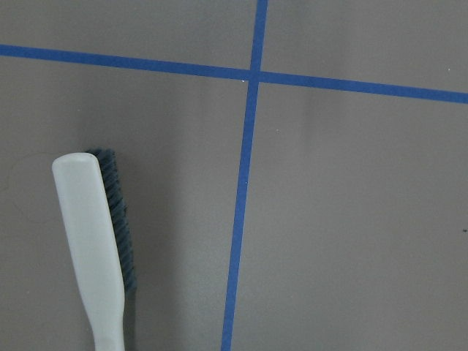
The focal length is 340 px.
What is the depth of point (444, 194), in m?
0.337
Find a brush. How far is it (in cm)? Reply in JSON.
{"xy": [93, 208], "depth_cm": 28.3}
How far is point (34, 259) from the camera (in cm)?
33.6
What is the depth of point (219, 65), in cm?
31.9
